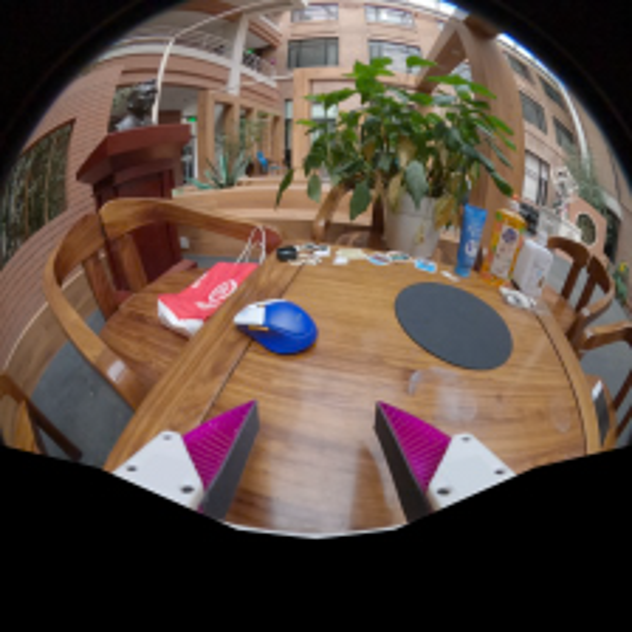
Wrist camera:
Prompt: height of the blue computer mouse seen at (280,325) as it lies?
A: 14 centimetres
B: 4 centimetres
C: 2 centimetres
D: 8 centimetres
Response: B

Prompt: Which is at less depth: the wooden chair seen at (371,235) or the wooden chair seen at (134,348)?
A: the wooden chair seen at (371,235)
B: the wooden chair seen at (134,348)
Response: B

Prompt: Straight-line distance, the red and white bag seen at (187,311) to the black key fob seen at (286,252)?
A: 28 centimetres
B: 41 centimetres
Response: A

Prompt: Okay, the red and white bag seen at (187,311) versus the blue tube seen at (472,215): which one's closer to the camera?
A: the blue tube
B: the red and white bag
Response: A

